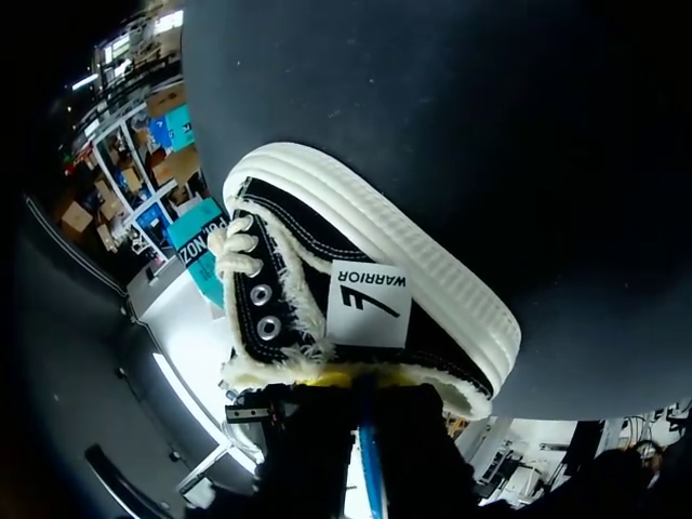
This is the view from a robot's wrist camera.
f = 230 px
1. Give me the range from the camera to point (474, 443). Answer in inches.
50 in
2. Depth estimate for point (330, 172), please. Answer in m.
0.12 m
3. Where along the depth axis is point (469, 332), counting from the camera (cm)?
9 cm
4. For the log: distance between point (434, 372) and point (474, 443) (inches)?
78 in
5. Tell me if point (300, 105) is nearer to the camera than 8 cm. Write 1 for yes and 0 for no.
0
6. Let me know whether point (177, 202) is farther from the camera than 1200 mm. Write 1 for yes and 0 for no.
1
